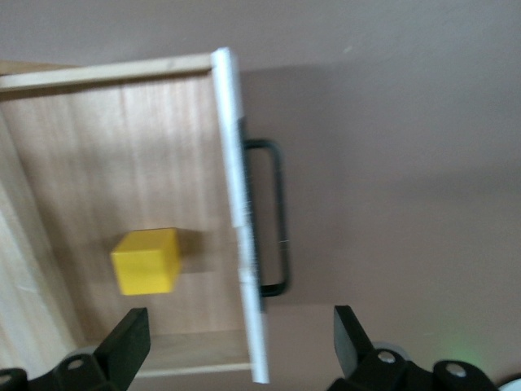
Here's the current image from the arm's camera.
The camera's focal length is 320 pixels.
Prompt: How wide is the yellow block, so I know how far to open the claw? Reply in plain English.
Response: Just about 63 millimetres.

Prompt: Depth of the yellow block from the viewer? Reply in plain English.
Response: I'd estimate 287 millimetres.

Prompt: Please tell me the depth of the handle as seen from the camera. Reply in plain English.
Response: About 336 millimetres from the camera.

Prompt: Distance, the handle at (269, 291) to the yellow block at (145, 257)? Reply in plain English.
Response: Roughly 132 millimetres.

